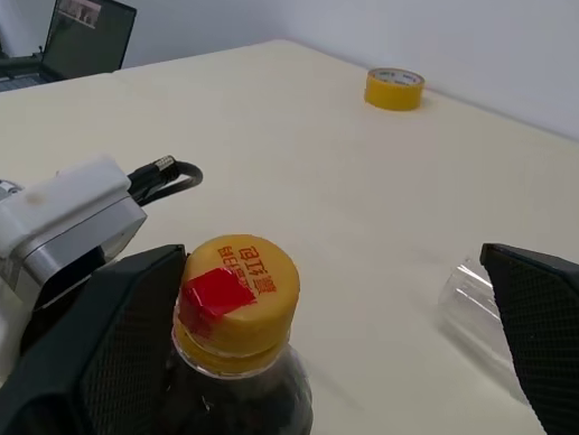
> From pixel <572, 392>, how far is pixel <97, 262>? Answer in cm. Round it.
roughly 14 cm
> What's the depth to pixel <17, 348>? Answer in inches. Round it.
Depth: 6 in.
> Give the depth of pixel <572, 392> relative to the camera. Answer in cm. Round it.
Pixel <572, 392> sits about 7 cm away.
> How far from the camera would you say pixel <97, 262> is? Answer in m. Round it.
About 0.16 m from the camera.
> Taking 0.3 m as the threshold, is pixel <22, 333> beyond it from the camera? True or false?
false
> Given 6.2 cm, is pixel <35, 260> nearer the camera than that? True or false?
false
